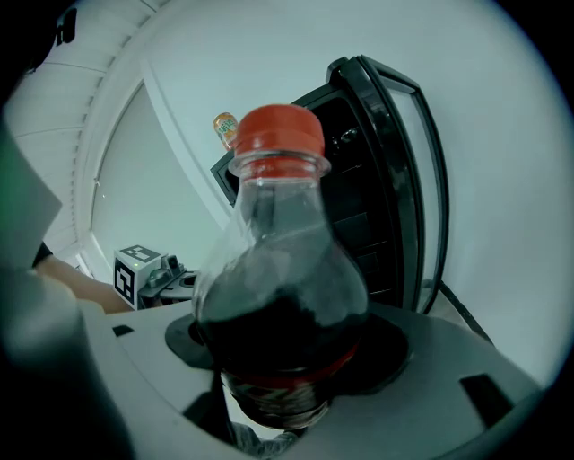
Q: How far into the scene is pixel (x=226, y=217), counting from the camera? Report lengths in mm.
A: 783 mm
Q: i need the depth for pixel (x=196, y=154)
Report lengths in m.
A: 0.644 m
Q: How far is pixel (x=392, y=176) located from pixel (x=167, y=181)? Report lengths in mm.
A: 1144 mm
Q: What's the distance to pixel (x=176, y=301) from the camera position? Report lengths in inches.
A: 5.2 in
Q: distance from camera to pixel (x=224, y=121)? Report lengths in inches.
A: 11.1 in
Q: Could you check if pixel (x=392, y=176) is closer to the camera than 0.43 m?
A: Yes
